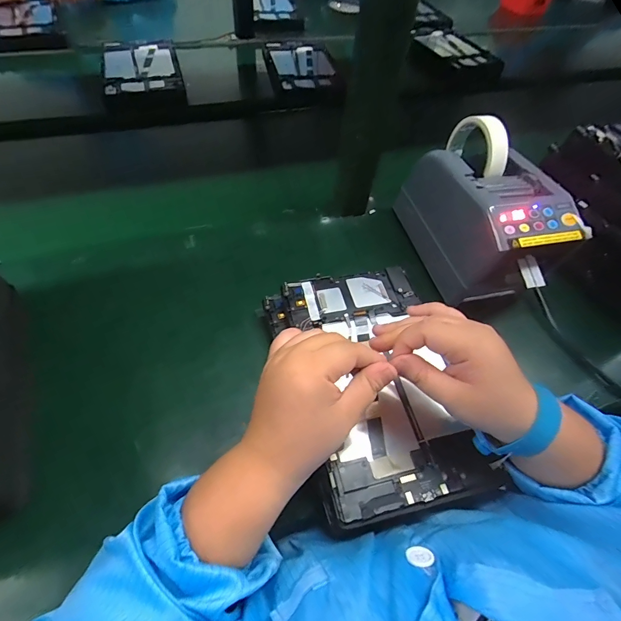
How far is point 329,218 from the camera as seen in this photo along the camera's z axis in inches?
21.01

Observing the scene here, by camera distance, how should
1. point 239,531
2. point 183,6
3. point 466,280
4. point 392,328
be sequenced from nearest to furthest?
point 239,531
point 392,328
point 466,280
point 183,6

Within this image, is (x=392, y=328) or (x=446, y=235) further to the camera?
(x=446, y=235)

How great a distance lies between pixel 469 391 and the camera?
24.6 cm

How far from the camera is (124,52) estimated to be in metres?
0.79

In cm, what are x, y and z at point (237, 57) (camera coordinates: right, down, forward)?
(-21.4, -73.8, 105.0)

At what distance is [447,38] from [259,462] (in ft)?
4.97

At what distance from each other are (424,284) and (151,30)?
4.254ft

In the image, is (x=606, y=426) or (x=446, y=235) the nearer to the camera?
(x=606, y=426)

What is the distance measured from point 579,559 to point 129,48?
1.10 meters

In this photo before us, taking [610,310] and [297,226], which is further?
[610,310]

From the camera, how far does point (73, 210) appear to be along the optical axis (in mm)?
799

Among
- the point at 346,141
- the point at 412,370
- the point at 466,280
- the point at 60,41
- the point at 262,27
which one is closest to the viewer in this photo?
the point at 412,370

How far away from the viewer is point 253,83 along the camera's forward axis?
107.4cm

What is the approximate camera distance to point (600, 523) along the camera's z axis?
24.6 centimetres

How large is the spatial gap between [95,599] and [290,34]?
1.25m

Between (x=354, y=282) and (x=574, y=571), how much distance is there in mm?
296

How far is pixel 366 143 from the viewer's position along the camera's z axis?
453 mm

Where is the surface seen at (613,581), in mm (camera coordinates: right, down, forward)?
(173, 155, 205)

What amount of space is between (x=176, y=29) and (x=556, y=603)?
169.8 cm

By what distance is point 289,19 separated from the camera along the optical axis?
105.2cm

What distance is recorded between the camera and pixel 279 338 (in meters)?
0.28

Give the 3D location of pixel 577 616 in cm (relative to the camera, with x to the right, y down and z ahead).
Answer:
(13.4, 15.4, 18.1)
